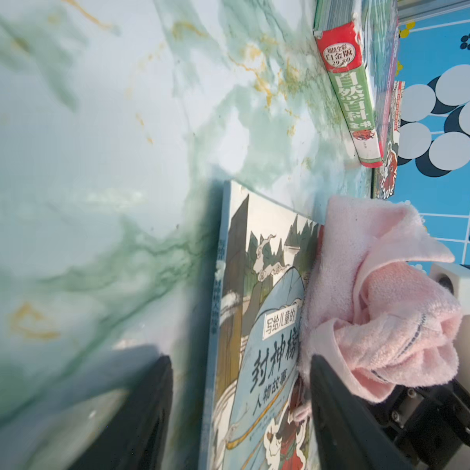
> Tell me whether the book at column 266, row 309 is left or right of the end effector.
right
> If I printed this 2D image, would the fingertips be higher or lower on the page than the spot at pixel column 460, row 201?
lower
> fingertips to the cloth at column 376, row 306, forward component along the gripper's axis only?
7.3 cm
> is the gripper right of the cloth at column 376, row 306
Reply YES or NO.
NO
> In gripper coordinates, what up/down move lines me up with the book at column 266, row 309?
down 2.1 cm
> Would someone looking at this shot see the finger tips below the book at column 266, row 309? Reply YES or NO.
YES
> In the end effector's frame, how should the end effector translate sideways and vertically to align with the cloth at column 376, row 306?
right 9.5 cm, down 4.1 cm
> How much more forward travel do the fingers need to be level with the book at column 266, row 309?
5.0 cm
